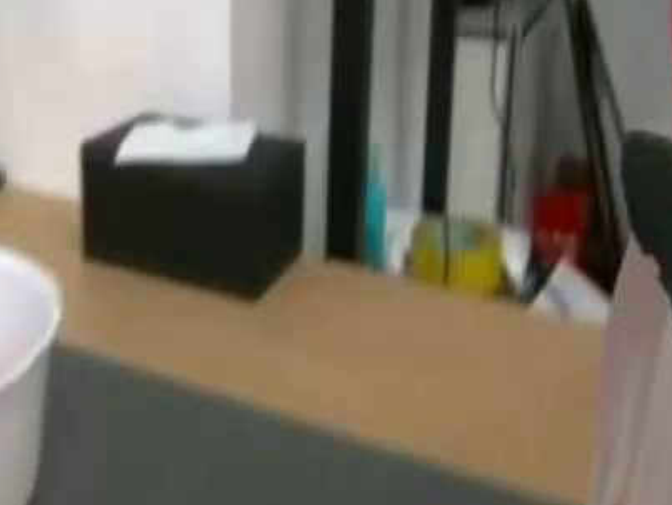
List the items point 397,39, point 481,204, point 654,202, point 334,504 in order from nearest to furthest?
point 654,202 → point 334,504 → point 397,39 → point 481,204

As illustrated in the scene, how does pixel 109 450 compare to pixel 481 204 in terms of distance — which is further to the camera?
pixel 481 204

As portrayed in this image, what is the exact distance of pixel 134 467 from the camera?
556 millimetres

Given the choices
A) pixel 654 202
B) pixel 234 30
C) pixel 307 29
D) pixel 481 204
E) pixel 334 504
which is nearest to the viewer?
pixel 654 202

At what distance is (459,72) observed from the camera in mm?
1879

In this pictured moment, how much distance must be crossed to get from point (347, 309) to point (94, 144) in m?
0.285

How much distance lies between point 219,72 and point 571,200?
2067mm

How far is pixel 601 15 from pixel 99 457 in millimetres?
2610

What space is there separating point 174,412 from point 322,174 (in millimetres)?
572

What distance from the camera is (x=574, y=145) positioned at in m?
2.940

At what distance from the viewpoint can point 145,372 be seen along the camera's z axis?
652 mm

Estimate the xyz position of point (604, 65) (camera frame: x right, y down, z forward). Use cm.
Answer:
(88.9, -47.7, 281.9)

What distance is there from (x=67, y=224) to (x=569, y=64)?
89.37 inches

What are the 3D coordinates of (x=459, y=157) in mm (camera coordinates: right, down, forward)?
(284, -172, 1953)

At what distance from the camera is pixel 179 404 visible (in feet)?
2.034

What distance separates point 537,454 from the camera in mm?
604

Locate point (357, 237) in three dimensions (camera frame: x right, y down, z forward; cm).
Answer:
(2.5, -1.6, 103.9)

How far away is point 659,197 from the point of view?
126 millimetres

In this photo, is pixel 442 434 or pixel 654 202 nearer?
pixel 654 202

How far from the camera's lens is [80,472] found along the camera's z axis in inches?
21.42

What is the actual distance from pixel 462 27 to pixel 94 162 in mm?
1234

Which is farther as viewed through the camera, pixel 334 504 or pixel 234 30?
pixel 234 30

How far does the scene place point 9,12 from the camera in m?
0.954
